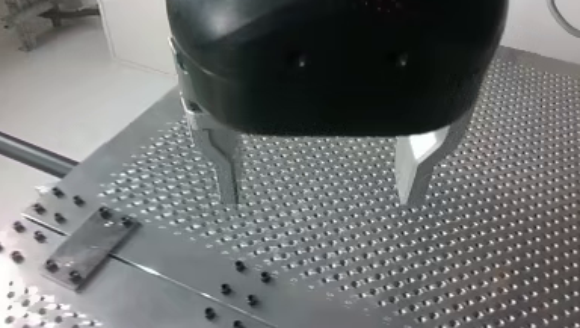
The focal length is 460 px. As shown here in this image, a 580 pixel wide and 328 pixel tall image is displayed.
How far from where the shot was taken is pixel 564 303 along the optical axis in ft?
1.540

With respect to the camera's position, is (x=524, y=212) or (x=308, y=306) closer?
(x=308, y=306)

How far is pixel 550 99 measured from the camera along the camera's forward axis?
2.491 ft

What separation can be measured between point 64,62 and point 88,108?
0.408 meters

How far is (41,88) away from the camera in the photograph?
1.979 metres

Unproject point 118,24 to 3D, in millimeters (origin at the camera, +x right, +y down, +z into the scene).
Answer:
(-764, -619, 2059)

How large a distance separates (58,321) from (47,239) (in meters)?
0.105

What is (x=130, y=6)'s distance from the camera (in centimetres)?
196.6

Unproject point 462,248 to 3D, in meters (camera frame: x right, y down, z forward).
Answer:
(0.194, 0.095, 0.515)

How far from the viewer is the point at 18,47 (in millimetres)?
2218

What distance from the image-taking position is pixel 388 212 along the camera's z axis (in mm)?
551

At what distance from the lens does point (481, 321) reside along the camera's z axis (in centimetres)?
45.0

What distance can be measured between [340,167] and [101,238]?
0.303m

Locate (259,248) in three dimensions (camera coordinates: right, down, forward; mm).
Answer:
(-34, 93, 500)

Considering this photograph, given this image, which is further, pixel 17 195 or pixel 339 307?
pixel 17 195

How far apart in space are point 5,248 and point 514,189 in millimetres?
600

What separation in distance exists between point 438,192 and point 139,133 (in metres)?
0.406

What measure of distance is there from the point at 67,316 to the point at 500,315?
16.49 inches

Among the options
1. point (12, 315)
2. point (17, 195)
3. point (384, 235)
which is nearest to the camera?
point (12, 315)

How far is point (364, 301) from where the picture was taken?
0.459 meters

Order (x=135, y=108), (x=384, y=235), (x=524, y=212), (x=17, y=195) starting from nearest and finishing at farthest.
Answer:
(x=384, y=235), (x=524, y=212), (x=17, y=195), (x=135, y=108)

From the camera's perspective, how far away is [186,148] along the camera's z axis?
61.7 cm

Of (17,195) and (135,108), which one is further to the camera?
(135,108)
